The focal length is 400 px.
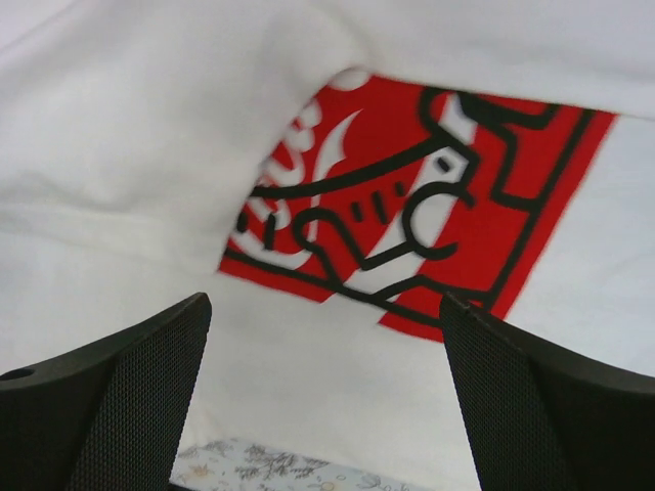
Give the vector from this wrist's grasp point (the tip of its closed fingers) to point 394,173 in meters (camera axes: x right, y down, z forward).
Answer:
(0.036, -0.059, 0.059)

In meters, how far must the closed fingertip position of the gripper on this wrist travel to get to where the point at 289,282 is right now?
0.089

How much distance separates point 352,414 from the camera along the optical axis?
268 millimetres

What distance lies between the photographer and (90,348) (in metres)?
0.093

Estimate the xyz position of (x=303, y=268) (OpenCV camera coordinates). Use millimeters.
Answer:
(-14, 11, 231)

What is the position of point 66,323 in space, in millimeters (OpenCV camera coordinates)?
(-171, 48, 260)

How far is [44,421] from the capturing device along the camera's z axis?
0.063m

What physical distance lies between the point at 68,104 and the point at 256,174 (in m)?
0.106

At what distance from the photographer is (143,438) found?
9.5 cm

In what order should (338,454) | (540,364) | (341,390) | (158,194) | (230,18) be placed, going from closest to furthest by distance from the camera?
1. (540,364)
2. (230,18)
3. (158,194)
4. (341,390)
5. (338,454)

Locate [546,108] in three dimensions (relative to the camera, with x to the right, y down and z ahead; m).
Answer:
(0.106, -0.068, 0.193)

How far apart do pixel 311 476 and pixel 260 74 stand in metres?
0.269

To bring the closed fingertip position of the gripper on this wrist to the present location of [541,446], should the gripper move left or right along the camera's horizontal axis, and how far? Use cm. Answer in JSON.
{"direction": "right", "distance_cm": 4.3}

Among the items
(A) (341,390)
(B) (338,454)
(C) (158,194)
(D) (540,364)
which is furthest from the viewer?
(B) (338,454)

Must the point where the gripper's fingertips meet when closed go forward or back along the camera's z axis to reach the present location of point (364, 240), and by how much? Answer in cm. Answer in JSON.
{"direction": "forward", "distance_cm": 7.3}

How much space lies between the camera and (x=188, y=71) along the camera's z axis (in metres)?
0.199

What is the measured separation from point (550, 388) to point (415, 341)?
0.171 m

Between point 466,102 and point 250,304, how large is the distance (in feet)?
0.532

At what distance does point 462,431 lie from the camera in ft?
0.871

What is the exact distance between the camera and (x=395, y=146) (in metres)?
0.204

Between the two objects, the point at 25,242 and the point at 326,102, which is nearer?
the point at 326,102

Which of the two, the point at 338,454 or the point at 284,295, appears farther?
the point at 338,454

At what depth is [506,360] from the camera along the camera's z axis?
0.307 ft

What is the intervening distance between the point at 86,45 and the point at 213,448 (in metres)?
0.265

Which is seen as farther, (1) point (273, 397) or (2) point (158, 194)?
(1) point (273, 397)

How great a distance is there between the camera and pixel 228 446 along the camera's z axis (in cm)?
28.7

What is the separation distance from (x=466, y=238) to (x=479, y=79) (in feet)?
0.264
